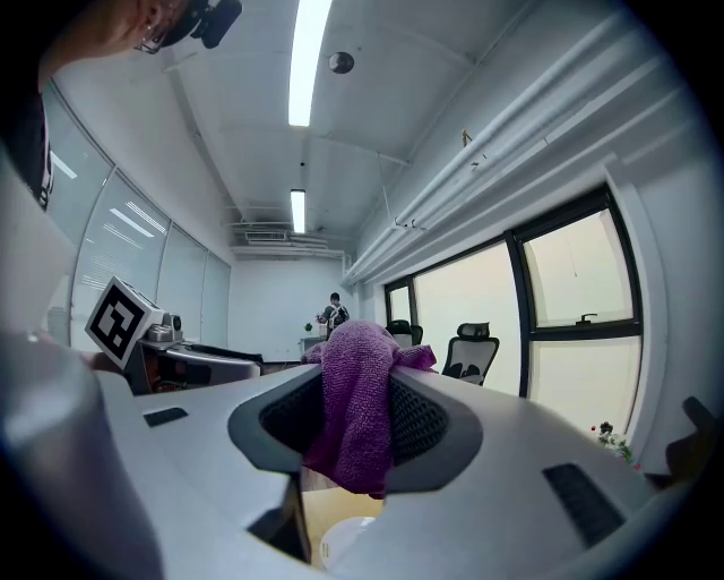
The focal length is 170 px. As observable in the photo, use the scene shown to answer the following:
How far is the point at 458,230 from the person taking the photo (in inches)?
58.40

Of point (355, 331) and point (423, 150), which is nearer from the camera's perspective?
point (355, 331)

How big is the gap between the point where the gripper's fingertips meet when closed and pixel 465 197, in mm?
1535

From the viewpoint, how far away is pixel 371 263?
9.192ft

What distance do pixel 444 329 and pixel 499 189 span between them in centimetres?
168.5

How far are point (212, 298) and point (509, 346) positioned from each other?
451.4cm

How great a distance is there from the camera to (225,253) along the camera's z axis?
322.0 centimetres

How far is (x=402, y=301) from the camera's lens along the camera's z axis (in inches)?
121.79

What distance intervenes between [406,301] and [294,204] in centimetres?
242.1

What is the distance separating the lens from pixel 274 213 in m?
3.35

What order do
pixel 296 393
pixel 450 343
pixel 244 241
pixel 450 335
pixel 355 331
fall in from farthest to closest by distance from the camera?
pixel 244 241, pixel 450 335, pixel 450 343, pixel 355 331, pixel 296 393

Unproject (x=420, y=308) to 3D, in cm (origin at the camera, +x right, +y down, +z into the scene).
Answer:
(101.2, 38.1, 258.7)

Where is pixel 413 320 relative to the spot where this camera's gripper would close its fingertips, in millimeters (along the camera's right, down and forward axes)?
(928, 516, 2527)

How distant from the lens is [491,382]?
51.01 inches

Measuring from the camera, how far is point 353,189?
279.1cm

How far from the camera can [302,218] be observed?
2.72m

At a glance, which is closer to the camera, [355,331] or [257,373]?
[355,331]

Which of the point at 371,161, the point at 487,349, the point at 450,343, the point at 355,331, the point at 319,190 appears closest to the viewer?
the point at 355,331

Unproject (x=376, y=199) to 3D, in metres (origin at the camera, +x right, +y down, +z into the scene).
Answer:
(0.382, -1.603, 3.043)

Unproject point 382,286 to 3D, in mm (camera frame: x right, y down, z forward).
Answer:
(574, 32, 3616)

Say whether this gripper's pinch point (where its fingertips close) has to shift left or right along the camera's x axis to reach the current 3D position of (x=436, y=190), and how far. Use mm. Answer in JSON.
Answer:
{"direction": "right", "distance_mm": 590}

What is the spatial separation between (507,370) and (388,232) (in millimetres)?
1796

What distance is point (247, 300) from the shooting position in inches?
147.37

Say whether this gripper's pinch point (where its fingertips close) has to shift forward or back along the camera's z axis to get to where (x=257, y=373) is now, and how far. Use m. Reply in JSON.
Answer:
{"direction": "forward", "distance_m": 0.035}

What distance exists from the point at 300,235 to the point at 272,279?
1304mm

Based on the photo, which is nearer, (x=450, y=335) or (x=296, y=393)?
(x=296, y=393)

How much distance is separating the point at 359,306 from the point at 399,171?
2.93 metres
